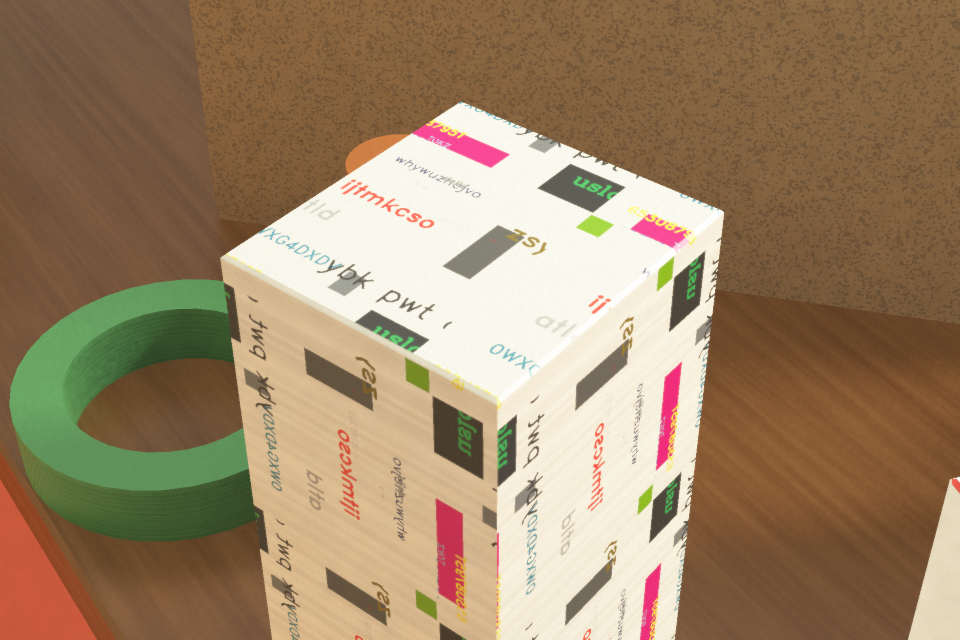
### Tell me the distance from the viewpoint to the point at 748,286. In centimetres, please. Return JSON.
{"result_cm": 61.4}

### If I'm looking through this camera, how far away is the point at 12,241? In centimetres, please. Return JSON.
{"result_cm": 64.6}

### in the picture how much farther away the point at 146,115 is than the point at 511,43
In centimetres, please. Return JSON.
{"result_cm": 15.0}

### Is it the point at 4,507 or the point at 773,380 that's closer to the camera? Return JSON.
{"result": "point at 773,380"}

### For this image, determine the depth of the point at 54,158. In centimetres, please. Return JSON.
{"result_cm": 69.4}

### Find the real distance, not the image one, between the point at 773,380 and the point at 748,286. In centimetres, please. Return JSON.
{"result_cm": 5.2}

### If I drew a straight line from the point at 12,241 to the point at 54,158, how long would it be? In centimetres, please. Return JSON.
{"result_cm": 6.3}

